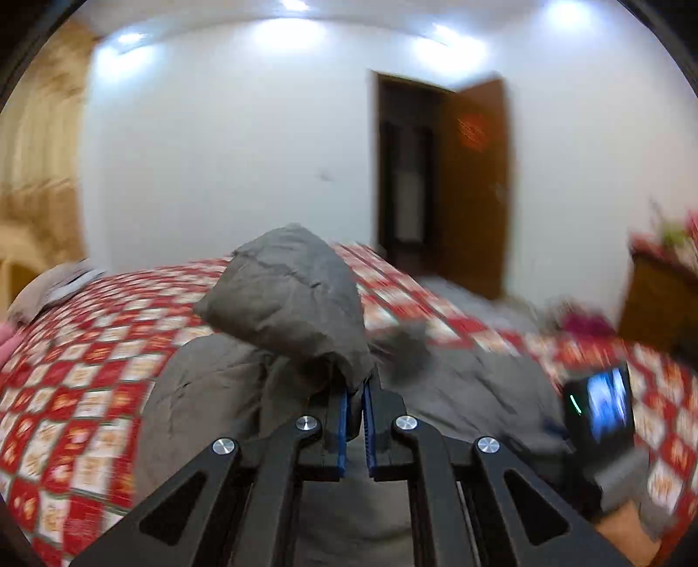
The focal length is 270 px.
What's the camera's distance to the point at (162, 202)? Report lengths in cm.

157.6

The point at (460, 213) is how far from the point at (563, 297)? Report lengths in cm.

113.4

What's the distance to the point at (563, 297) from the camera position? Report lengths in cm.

129.0

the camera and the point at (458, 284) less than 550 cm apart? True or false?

True.

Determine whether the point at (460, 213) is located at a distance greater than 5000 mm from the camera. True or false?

False.

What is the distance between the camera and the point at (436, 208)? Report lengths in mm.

2366

